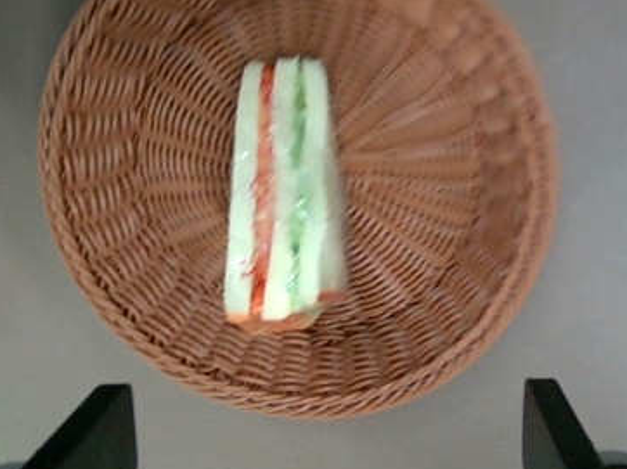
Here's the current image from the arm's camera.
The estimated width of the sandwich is 6.3 cm.
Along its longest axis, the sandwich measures 15.6 cm.
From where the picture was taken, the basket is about 39.8 cm away.
